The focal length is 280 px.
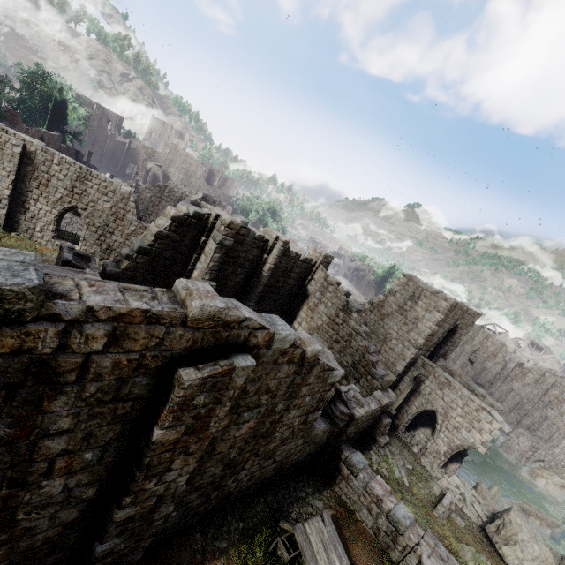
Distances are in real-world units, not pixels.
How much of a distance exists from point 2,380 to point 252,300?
591 inches

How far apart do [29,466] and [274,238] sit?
14.3 metres

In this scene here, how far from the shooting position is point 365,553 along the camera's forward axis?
10211mm

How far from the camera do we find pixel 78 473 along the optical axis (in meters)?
4.46

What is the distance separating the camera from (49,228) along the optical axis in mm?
20156

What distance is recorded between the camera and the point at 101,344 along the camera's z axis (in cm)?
353

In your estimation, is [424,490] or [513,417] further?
[513,417]

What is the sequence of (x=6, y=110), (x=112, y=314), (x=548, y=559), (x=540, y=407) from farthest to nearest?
(x=540, y=407) > (x=6, y=110) > (x=548, y=559) > (x=112, y=314)

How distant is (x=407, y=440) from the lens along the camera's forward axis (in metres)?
20.2

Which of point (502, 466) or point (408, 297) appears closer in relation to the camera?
point (408, 297)

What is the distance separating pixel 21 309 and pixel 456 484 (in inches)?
899

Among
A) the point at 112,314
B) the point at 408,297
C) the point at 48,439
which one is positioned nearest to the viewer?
the point at 112,314

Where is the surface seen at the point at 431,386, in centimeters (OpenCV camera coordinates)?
(1026, 715, 1948)

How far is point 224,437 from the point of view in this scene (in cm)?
673

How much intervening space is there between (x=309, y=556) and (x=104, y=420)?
848 centimetres

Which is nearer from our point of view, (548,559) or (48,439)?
(48,439)

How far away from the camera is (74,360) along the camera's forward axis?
343 cm

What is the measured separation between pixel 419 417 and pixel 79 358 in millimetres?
25245

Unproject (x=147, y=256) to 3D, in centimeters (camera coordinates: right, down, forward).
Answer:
(-620, -120, 1301)

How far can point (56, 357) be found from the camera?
3.27 metres

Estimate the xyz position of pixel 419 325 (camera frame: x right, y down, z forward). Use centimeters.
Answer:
(965, 301, 1986)

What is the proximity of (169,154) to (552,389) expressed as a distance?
8670cm

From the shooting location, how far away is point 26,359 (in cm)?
309
